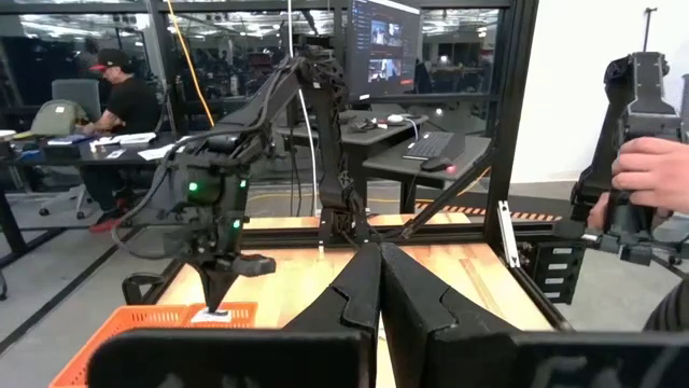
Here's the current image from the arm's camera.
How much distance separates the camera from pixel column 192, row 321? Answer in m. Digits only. 0.550
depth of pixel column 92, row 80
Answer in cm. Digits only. 288.5
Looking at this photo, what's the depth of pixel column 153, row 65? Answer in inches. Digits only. 122.3
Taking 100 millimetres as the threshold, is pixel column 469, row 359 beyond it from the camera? No
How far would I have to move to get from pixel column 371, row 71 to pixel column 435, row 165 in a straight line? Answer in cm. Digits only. 42.2
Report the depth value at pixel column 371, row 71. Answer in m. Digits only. 1.262
